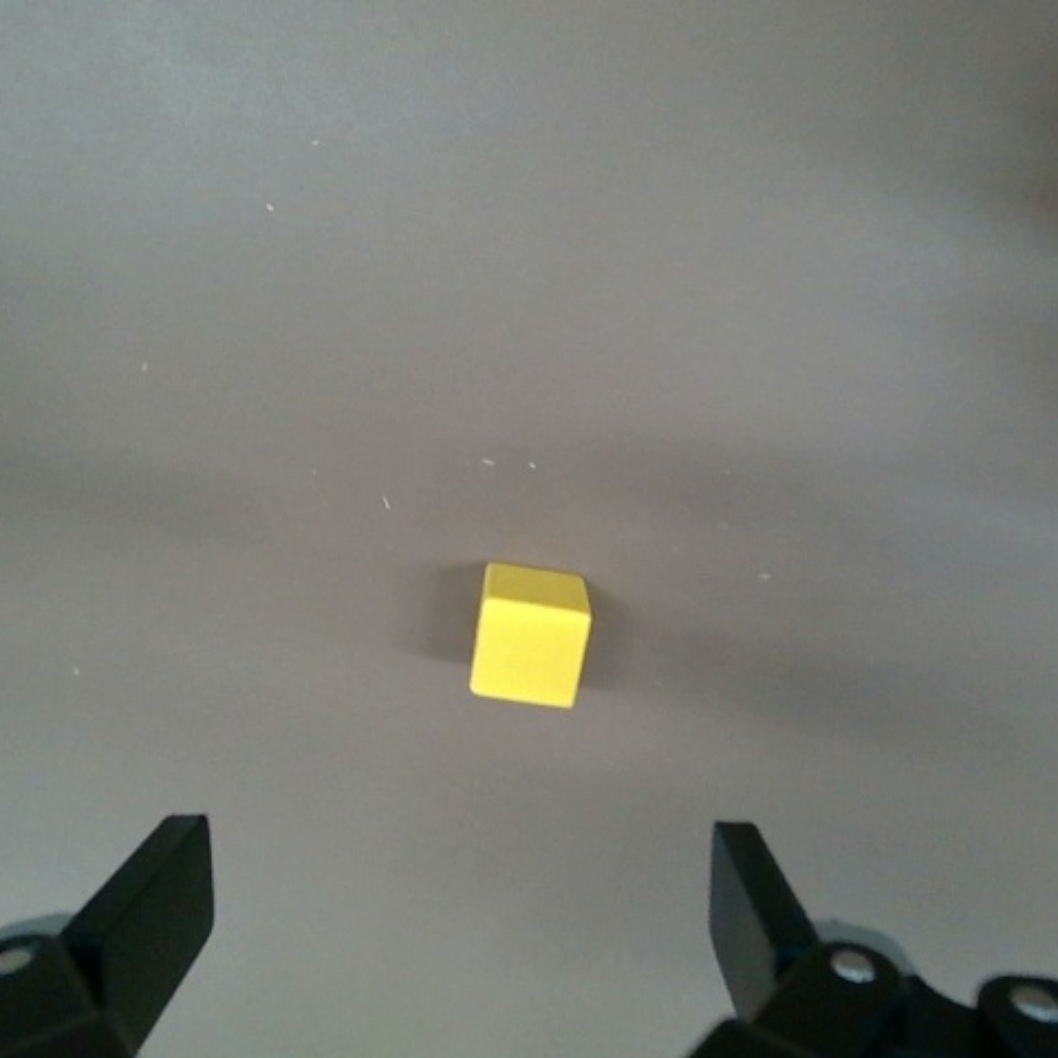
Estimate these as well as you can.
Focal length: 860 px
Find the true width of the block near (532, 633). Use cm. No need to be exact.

5 cm

